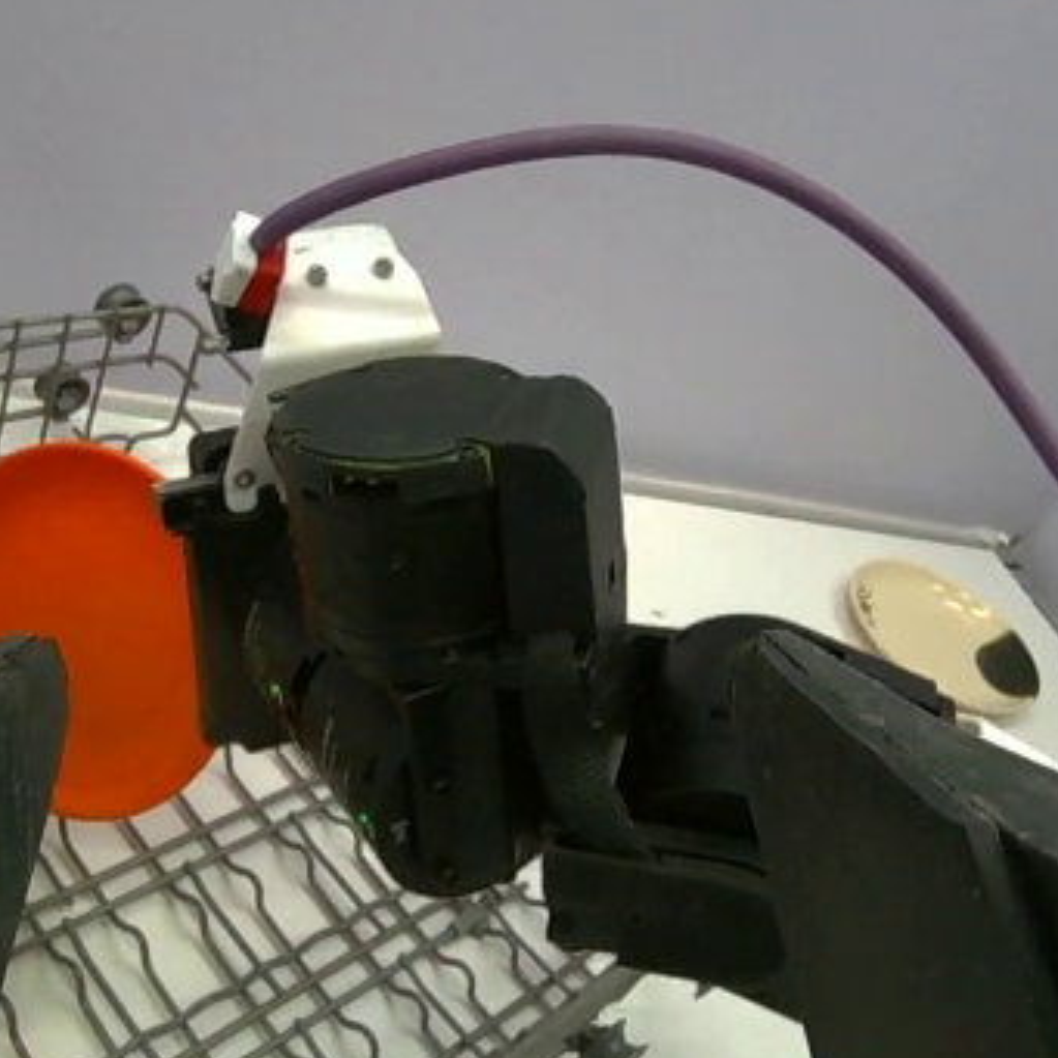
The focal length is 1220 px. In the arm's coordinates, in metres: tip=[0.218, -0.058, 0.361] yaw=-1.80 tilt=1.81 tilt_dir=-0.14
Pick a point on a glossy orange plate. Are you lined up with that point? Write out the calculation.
Glossy orange plate: at (54, 544)
Spot straight below the gripper: below the image
Offset right in the image ≈ -0.076 m
Offset up in the image ≈ 0.271 m
Image right, in the arm's axes = (cos(yaw), sin(yaw)) = (cos(-1.80), sin(-1.80)) = (-0.227, -0.974)
Image up, in the arm's axes = (-sin(yaw), cos(yaw)) = (0.974, -0.227)
Move = offset right × image right + offset up × image up = -0.076 × (-0.227, -0.974) + 0.271 × (0.974, -0.227) = (0.281, 0.013) m
New position = tip + move = (0.218, -0.058) + (0.281, 0.013) = (0.499, -0.045) m
Length of the move = √(0.281² + 0.013²) = 0.281 m
Lined up (within 0.02 m)? 0.281 ≥ 0.02, so no
